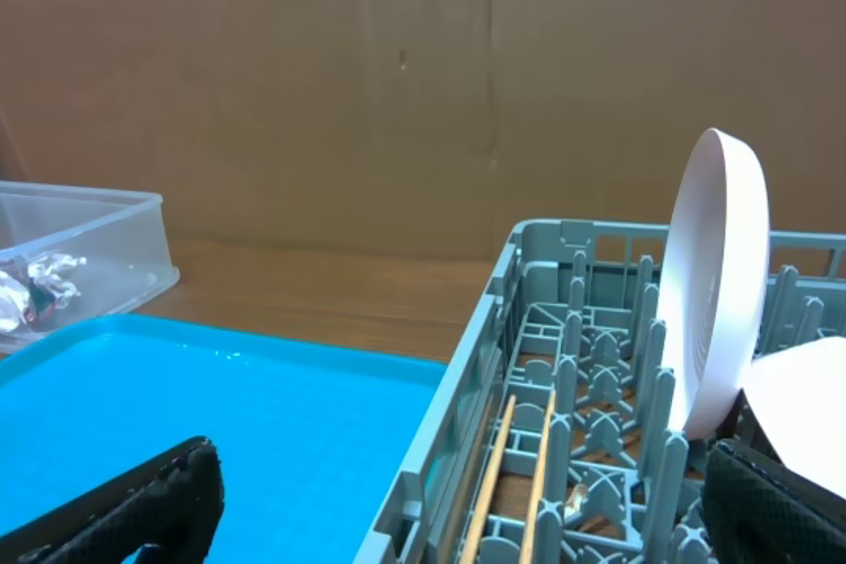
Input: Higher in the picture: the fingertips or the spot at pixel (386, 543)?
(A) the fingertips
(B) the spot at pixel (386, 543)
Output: (A)
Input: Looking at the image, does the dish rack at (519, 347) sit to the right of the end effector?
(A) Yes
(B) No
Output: (A)
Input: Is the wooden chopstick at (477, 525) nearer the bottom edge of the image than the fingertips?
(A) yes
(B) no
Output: (A)
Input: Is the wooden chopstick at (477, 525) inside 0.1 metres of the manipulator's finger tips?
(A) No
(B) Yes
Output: (A)
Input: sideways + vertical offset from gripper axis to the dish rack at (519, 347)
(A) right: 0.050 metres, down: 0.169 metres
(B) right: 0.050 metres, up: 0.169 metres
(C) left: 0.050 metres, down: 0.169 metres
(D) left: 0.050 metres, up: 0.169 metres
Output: (A)
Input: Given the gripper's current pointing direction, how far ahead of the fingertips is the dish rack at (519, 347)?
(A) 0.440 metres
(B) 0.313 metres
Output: (B)
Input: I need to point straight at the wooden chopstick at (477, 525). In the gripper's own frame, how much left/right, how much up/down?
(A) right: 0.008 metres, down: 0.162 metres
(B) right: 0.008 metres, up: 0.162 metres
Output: (A)
